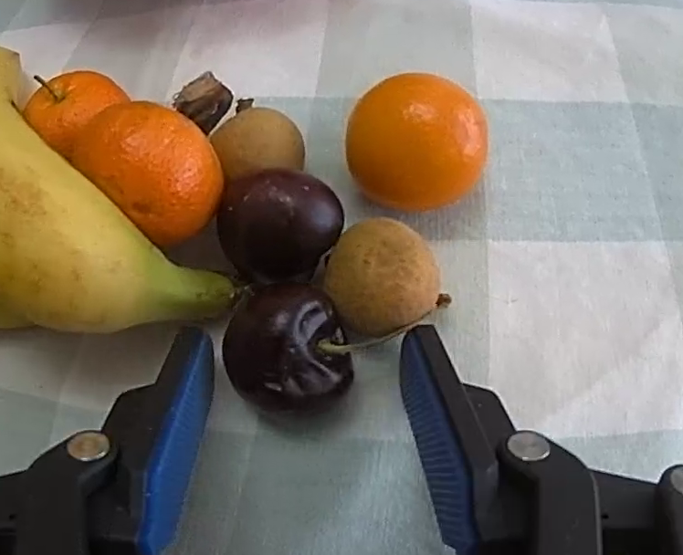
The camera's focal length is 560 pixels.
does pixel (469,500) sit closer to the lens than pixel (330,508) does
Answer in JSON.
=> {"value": true}
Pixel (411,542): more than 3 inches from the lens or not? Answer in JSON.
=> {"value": true}
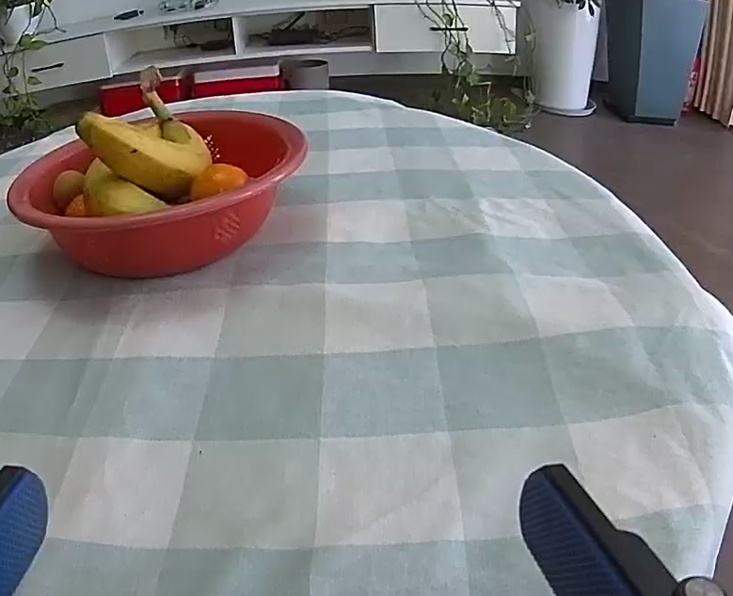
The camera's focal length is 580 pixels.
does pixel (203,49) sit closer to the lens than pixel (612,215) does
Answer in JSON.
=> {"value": false}
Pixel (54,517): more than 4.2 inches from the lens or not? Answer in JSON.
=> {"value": true}
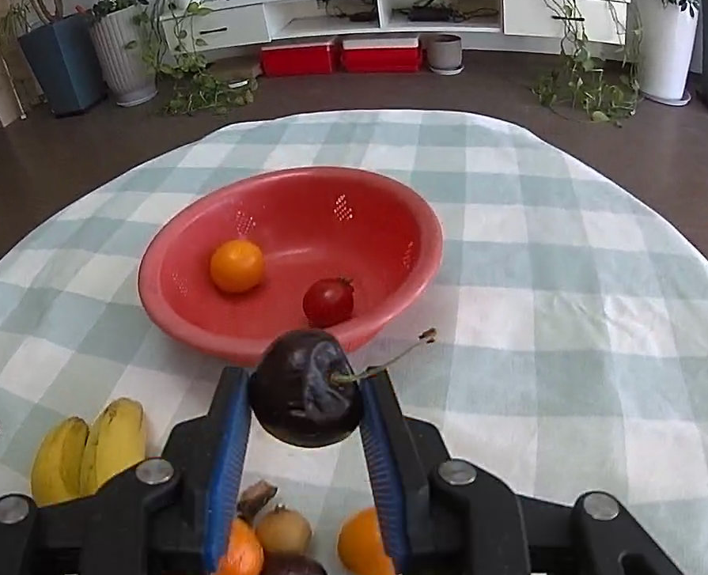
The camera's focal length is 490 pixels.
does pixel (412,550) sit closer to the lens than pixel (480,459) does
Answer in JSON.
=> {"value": true}
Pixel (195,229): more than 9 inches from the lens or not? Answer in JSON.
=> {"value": true}
